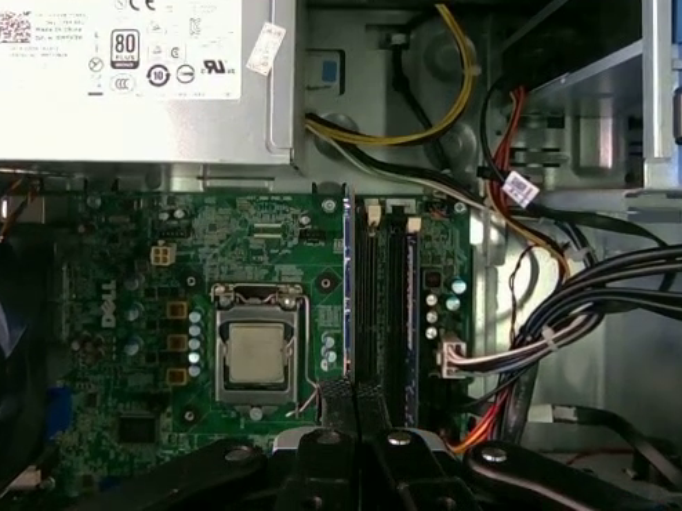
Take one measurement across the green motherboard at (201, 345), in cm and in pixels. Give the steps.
True span ≈ 16.0 cm
Opposite edges: (65, 345), (352, 345)
Apparent span = 352 - 65 = 287 px
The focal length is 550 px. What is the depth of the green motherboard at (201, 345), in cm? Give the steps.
Depth = focal length · true span / apparent span = 550 · 16.0 / 287 = 30.7 cm
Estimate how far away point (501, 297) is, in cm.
31.2
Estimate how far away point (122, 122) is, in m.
0.165
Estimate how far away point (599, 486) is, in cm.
9.0
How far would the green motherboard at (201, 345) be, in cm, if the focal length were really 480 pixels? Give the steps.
Depth = focal length · true span / apparent span = 480 · 16.0 / 287 = 26.8 cm
